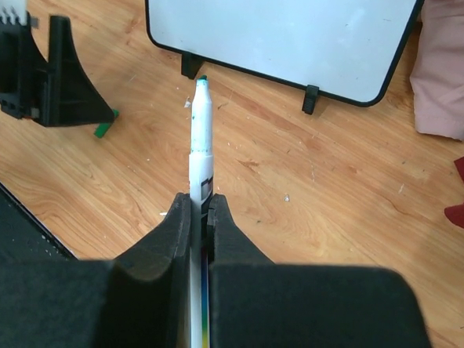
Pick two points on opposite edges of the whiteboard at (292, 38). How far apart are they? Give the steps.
Physical span ≈ 29.5 cm
Endpoints: (150, 38), (406, 38)
Span in the image = 406 − 150 = 256 px
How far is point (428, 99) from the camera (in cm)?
35.3
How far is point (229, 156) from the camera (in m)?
0.393
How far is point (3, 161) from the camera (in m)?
0.449
